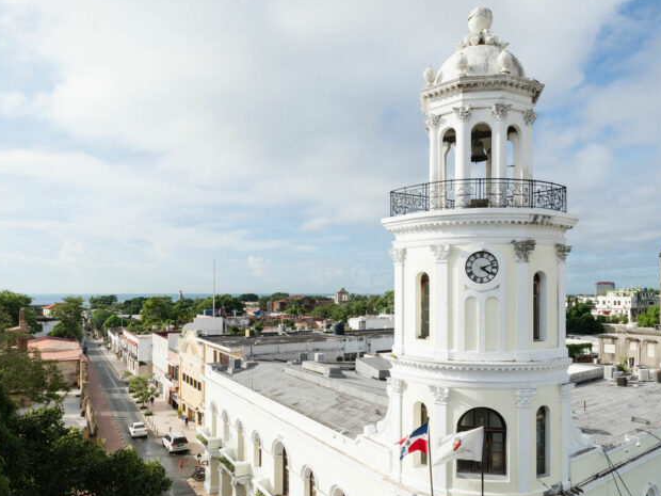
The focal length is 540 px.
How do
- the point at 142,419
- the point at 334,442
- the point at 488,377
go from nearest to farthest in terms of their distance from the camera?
the point at 488,377 < the point at 334,442 < the point at 142,419

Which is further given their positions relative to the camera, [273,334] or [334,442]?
[273,334]

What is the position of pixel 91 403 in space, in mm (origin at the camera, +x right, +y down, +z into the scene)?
(-31654, 20867, 72553)

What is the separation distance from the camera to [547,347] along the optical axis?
18616 millimetres

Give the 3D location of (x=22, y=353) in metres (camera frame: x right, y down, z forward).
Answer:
(-27.22, 9.52, 49.29)

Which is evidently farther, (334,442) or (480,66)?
(334,442)

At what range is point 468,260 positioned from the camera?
18.8 meters

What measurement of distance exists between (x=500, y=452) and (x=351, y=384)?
16.6m

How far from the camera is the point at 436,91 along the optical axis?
20212mm

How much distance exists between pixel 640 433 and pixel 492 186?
14474 mm

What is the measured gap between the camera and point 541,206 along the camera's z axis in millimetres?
18976

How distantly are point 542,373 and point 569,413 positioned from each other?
2.15m

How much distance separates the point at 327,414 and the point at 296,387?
6.93 meters

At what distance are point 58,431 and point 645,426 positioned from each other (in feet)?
85.9

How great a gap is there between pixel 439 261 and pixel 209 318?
57.8 metres

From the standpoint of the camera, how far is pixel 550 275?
19.2m

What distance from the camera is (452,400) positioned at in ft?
60.5

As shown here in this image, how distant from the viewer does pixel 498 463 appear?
1804 centimetres

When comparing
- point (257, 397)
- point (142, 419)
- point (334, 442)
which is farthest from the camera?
point (142, 419)

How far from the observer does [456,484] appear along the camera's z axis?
18141 millimetres

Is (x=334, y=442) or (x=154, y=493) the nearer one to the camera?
(x=154, y=493)

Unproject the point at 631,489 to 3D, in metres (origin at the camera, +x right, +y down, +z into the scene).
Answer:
(12.91, 10.30, 21.49)

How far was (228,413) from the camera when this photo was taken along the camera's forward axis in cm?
3939
